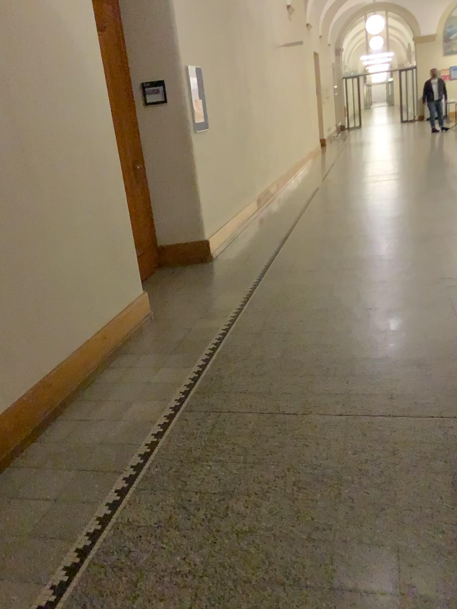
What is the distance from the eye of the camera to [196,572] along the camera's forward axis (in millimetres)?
1844

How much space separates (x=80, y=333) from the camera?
3298mm

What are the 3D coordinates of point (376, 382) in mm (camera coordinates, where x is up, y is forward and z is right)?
(-388, 2887, 735)

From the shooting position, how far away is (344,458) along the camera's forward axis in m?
2.33

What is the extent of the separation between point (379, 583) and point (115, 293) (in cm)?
250

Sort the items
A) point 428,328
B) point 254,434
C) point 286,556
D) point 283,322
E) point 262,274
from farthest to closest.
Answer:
1. point 262,274
2. point 283,322
3. point 428,328
4. point 254,434
5. point 286,556

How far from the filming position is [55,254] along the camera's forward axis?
3059mm

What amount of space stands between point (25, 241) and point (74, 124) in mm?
873

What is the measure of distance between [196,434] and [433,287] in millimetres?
2267

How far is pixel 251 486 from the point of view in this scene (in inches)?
88.2

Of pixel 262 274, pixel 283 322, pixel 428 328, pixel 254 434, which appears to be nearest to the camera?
pixel 254 434

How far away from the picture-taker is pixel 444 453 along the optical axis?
227cm

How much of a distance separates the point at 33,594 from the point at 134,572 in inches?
12.5

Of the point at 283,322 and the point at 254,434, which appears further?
the point at 283,322

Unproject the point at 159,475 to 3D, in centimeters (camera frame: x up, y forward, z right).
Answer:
(-70, 238, -28)

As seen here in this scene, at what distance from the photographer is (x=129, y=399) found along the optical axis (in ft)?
9.98

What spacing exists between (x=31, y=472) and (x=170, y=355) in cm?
122

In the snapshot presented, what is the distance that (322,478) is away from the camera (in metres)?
2.23

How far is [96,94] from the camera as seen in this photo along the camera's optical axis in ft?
11.6

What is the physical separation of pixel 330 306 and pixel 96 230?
5.45ft

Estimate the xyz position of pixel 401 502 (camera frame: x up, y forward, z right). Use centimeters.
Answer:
(-69, 204, 60)

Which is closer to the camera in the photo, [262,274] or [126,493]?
[126,493]

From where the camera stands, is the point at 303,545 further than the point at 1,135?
No
